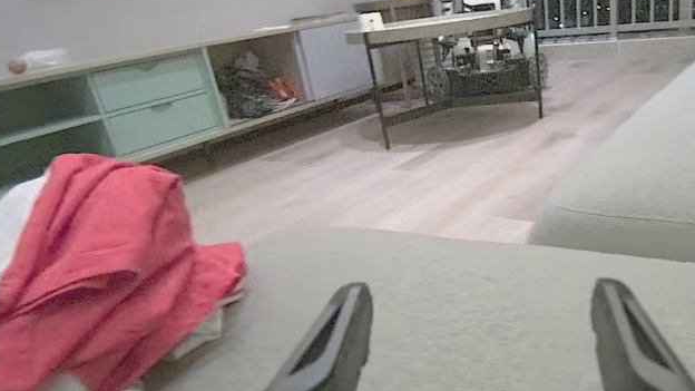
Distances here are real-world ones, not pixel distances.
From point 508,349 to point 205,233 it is 4.8 feet.
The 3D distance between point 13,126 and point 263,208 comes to 3.0 feet.
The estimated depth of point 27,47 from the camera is 6.8 feet.
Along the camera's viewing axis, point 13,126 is 6.8 feet out.
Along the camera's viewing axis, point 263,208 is 5.9 feet out.
